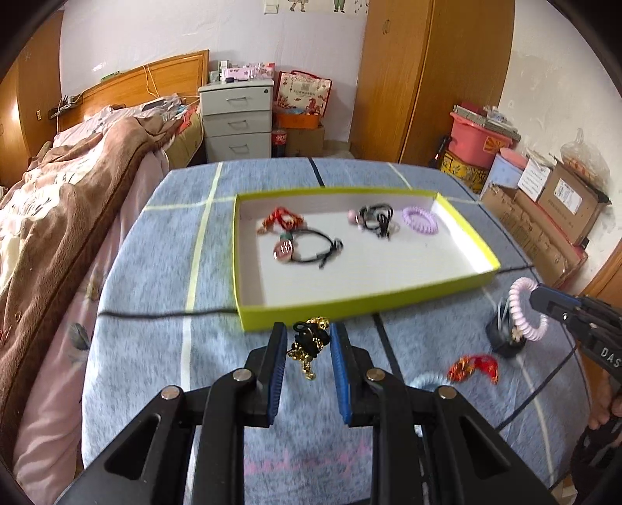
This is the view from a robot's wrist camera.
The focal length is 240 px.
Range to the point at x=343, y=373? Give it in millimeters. 78 millimeters or so.
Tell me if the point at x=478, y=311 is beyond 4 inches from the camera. Yes
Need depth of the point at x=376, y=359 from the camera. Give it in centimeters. Roughly 17.0 centimeters from the viewpoint.
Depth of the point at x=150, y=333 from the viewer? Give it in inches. Looks like 6.3 inches.
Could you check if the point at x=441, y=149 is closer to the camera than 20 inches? No
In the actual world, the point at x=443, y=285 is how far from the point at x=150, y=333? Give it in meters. My estimate is 0.255 meters.
